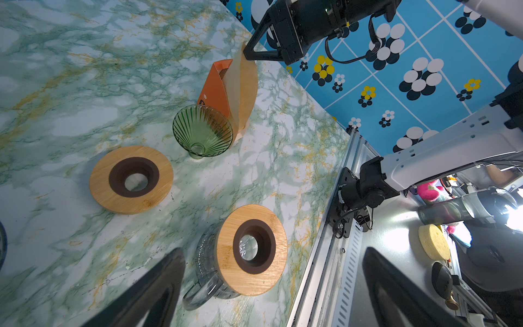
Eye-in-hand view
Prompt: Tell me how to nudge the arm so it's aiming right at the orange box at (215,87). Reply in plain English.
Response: 10.4 cm to the left and 3.4 cm up to line up with the orange box at (215,87).

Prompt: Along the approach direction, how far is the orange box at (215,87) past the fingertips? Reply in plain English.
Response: Close to 30.0 cm.

